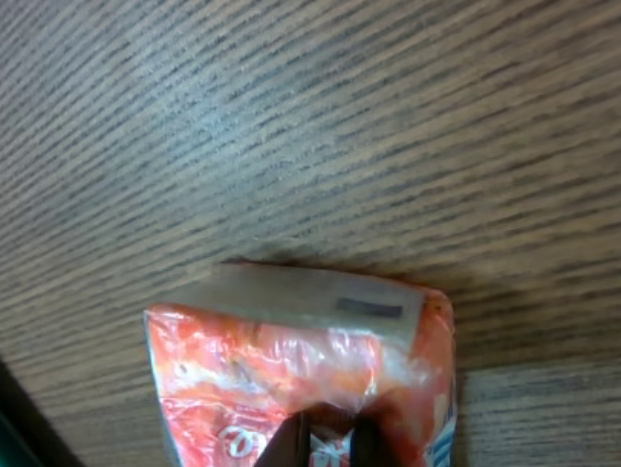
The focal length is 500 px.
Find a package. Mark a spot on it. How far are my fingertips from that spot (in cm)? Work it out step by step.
Where the fingertips would meet: at (329, 441), depth ≈ 9.5 cm
Package: at (282, 342), depth ≈ 8.2 cm
Ahead = object depth - fingertip depth = 8.2 - 9.5 = -1.3 cm
Right of the fingertips ≈ -0.8 cm
Down from the fingertips ≈ -2.1 cm
Straight-line distance = √(ahead² + right² + down²) = √((-1.3)² + (-0.8)² + (-2.1)²) = 2.6 cm
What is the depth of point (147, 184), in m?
0.11
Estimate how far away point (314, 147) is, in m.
0.09
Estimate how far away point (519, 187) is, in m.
0.08
